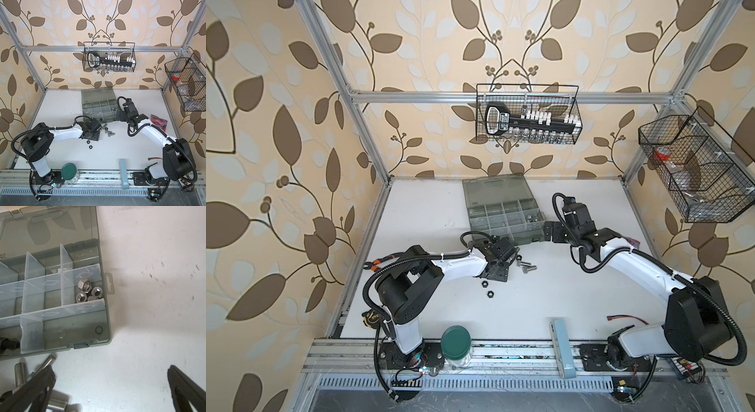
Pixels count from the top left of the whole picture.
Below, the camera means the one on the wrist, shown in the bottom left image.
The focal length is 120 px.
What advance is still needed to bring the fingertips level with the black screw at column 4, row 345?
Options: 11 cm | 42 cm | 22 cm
11 cm
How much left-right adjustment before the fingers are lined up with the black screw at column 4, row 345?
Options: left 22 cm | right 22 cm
left 22 cm
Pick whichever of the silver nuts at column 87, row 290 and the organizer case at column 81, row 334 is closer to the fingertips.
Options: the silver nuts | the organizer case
the organizer case
